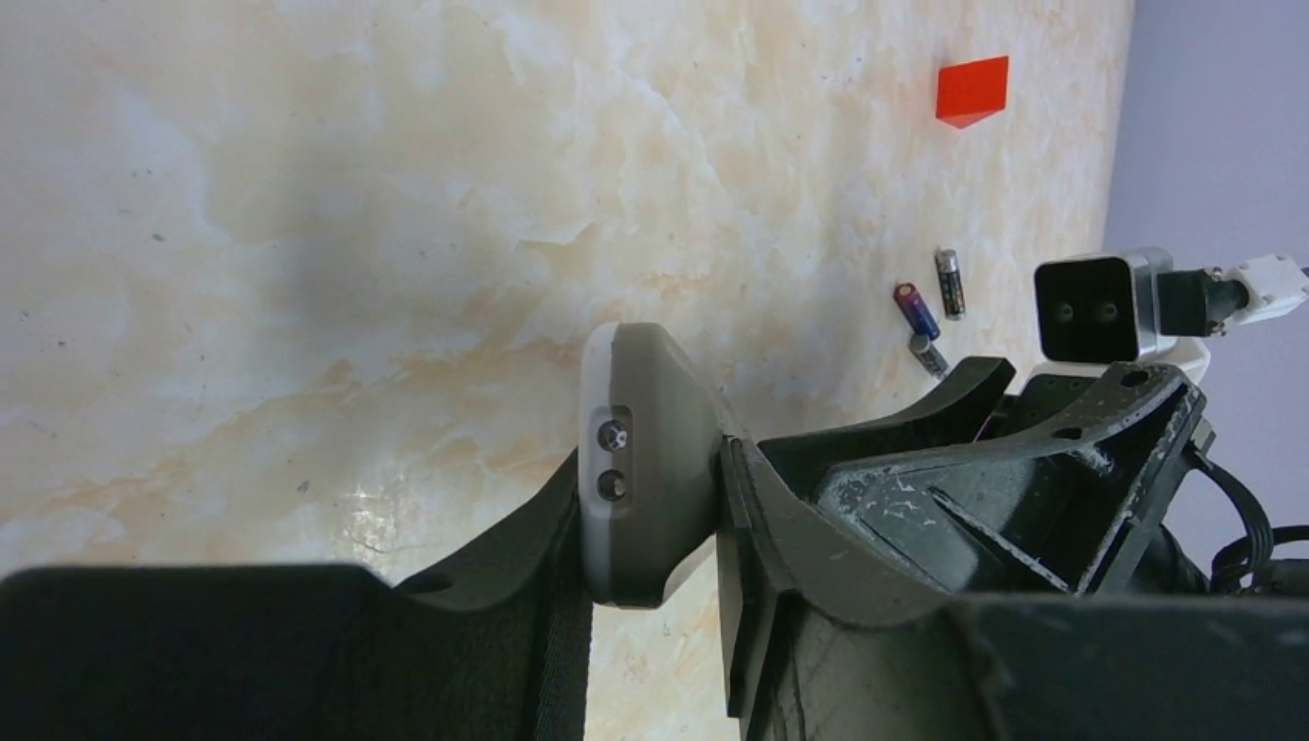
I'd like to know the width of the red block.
~0.032 meters
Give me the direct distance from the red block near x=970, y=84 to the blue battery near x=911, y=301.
~0.114 meters
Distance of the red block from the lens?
~0.335 meters
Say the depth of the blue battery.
~0.338 meters
